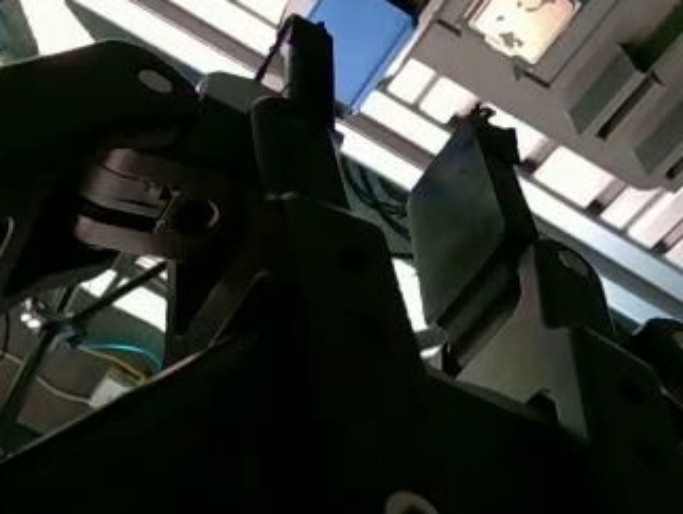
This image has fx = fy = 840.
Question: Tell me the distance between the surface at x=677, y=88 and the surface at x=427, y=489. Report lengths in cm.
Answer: About 31.3 cm

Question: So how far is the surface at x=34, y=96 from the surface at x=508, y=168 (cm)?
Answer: About 8.3 cm

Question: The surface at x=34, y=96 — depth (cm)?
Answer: About 9.3 cm

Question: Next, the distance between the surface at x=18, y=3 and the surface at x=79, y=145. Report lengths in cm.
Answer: About 122.0 cm

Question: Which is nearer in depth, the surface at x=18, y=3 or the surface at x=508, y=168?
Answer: The surface at x=508, y=168

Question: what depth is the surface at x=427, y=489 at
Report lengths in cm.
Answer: About 7.3 cm

